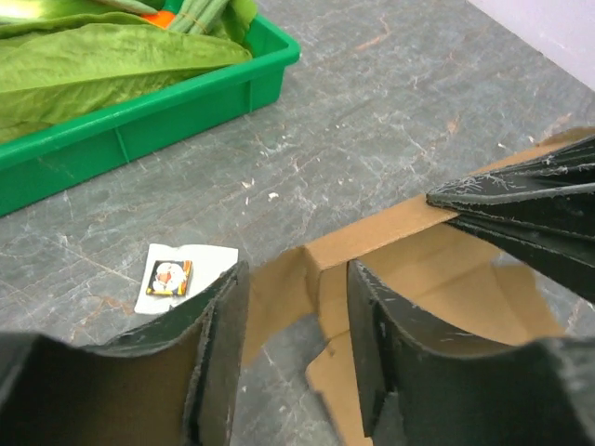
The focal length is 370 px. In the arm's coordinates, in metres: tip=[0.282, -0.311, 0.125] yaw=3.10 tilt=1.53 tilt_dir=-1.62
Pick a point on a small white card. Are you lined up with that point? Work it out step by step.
Small white card: at (211, 260)
Spot straight below the gripper: (276, 358)
Error right in the picture ≈ -0.051 m
Error up in the picture ≈ 0.066 m
Picture right, in the arm's axes = (cos(yaw), sin(yaw)) = (cos(3.10), sin(3.10)) = (-0.999, 0.042)
Picture up, in the arm's axes = (-sin(yaw), cos(yaw)) = (-0.042, -0.999)
Move = error right × picture right + error up × picture up = -0.051 × (-0.999, 0.042) + 0.066 × (-0.042, -0.999) = (0.048, -0.068) m
Target = tip + move = (0.282, -0.311) + (0.048, -0.068) = (0.330, -0.379) m
Distance to move = √(0.048² + (-0.068)²) = 0.083 m
Lined up (within 0.02 m)? 0.083 ≥ 0.02, so no
